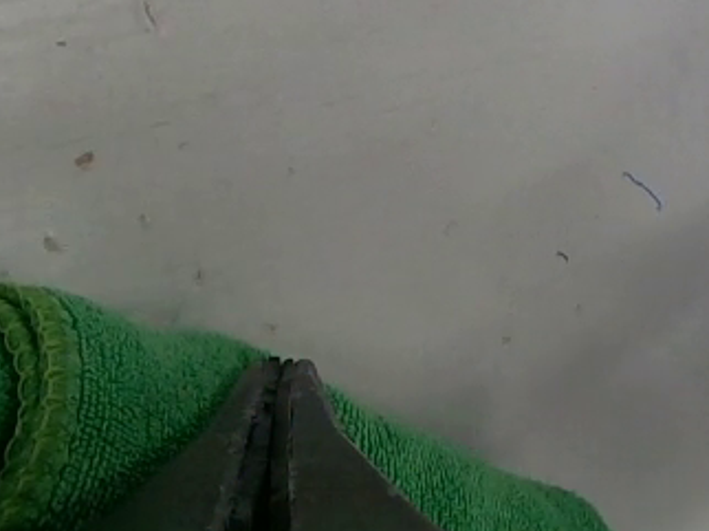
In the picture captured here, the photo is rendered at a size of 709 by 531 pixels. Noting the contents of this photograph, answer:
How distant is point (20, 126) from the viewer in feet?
0.459

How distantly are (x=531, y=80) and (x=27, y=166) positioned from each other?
137 millimetres

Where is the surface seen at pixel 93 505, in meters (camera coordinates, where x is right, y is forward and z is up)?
(-0.031, 0.101, -0.028)

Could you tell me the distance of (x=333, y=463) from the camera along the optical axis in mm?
98

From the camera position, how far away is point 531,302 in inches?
9.15

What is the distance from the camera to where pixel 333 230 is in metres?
0.185

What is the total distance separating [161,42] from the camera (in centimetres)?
15.5

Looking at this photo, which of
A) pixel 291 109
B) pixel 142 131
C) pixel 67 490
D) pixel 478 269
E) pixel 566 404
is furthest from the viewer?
pixel 566 404

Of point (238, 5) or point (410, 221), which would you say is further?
point (410, 221)

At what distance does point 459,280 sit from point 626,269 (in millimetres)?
74

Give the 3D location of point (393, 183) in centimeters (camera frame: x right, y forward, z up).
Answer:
(0.9, 19.6, 1.9)

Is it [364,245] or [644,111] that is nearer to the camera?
[364,245]

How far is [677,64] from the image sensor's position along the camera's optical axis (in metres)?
0.274

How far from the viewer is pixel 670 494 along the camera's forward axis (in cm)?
28.7

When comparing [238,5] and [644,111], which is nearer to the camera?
[238,5]

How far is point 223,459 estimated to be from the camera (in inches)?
3.90

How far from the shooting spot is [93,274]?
5.91 inches

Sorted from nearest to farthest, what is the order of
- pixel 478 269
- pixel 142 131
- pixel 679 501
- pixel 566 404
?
pixel 142 131
pixel 478 269
pixel 566 404
pixel 679 501

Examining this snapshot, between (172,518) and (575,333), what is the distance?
0.182m

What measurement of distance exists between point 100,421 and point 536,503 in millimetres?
97

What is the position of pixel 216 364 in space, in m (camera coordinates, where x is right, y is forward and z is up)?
(-0.022, 0.136, -0.016)

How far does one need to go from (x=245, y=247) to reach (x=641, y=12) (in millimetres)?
158

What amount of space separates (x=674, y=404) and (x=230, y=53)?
19.6cm
